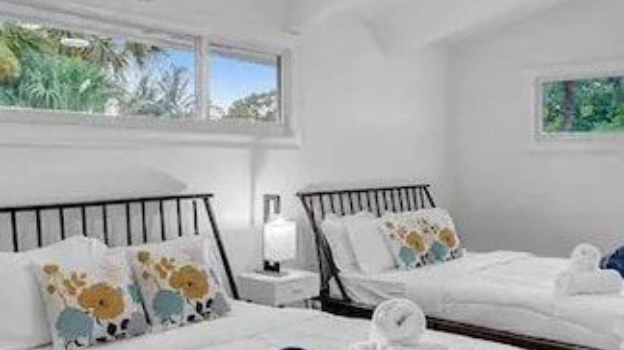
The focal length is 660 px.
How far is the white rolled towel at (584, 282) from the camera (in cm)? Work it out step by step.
Edge pixels: (555, 283), (622, 281)
Actual size: about 37.2 cm
Apparent size = sqrt((622 - 555)^2 + (283 - 281)^2) = 67 px
Depth = focal length * actual size / apparent size = 660 * 37.2 / 67 = 366.4 cm
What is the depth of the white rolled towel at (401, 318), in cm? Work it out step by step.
Edge pixels: (370, 321), (425, 321)
Actual size: about 19.4 cm
Apparent size = 425 - 370 = 55 px
Depth = focal length * actual size / apparent size = 660 * 19.4 / 55 = 232.8 cm
